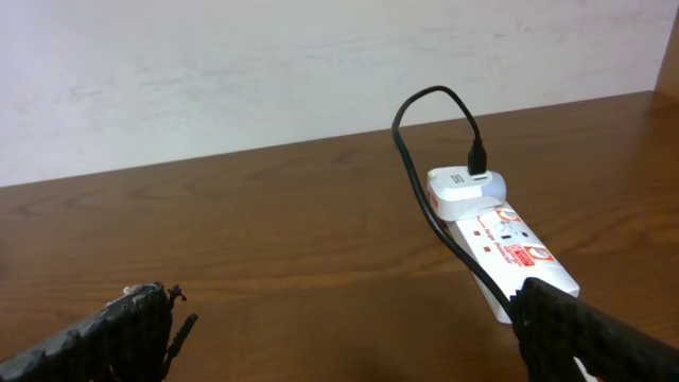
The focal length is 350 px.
To fit around the white adapter seen at (465, 195), the fingers should spread 7.2 cm.
